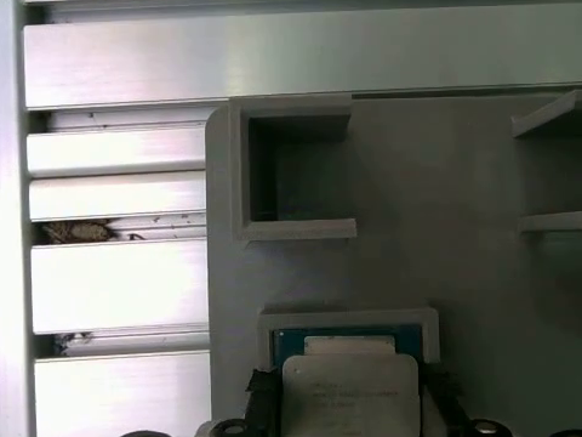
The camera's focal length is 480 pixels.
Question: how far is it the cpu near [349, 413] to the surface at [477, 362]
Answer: 0.05 m

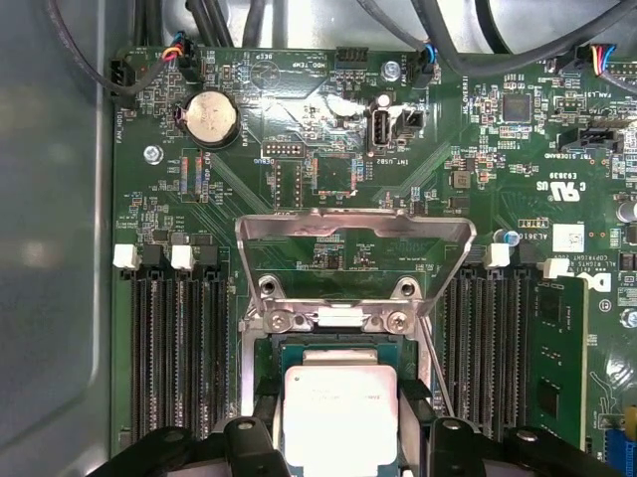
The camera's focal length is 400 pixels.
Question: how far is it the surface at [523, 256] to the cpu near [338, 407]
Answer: 0.09 m

